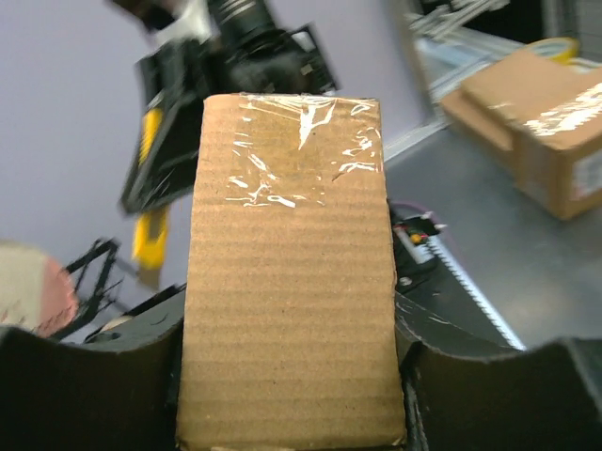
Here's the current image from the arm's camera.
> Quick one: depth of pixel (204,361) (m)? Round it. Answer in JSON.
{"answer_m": 0.08}
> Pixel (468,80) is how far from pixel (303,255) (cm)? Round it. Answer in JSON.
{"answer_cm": 79}
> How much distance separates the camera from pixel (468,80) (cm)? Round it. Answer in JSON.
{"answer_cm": 74}
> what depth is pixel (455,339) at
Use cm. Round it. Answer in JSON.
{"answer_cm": 7}
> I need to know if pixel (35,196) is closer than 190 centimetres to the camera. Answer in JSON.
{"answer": true}
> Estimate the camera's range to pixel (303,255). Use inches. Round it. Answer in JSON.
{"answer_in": 4}
